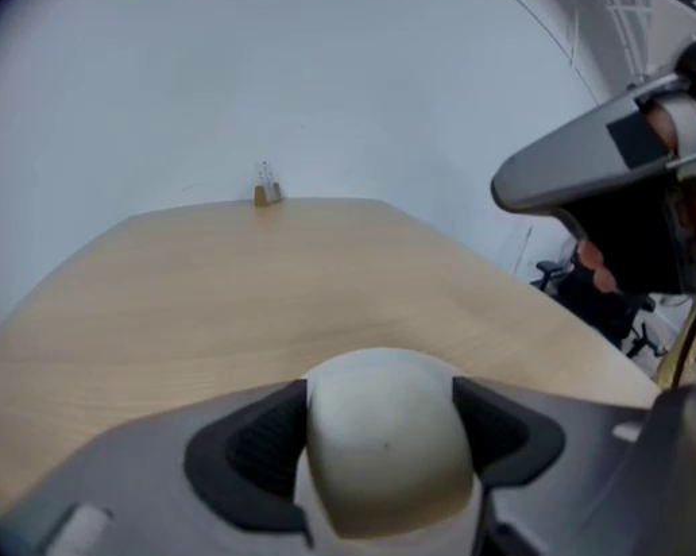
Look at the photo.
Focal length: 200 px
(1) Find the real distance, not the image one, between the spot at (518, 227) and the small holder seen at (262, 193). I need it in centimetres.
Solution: I'd say 151.5 cm.
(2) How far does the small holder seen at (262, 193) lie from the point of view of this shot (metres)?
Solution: Close to 0.527 m.
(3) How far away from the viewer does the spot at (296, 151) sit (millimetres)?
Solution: Maybe 590 mm.
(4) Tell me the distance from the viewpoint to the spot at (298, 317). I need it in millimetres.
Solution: The depth is 195 mm.
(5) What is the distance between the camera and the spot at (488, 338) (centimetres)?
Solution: 18.4 cm or so.
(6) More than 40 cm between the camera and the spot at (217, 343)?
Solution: Nope.
